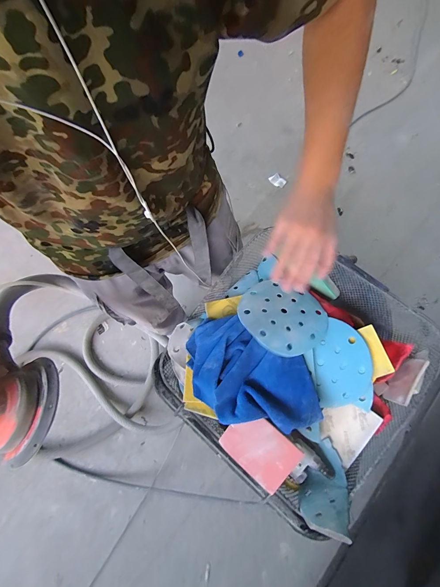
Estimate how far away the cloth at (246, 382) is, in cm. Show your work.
Edge pixels: (187, 340), (319, 421)
Physical size ≈ 23.6 cm
Size in pixels = √((319 − 187)² + (421 − 340)²) = 155 px
Focal length ≈ 290 px
Depth = focal length × physical size / size in pixels = 290 × 23.6 / 155 = 44.2 cm
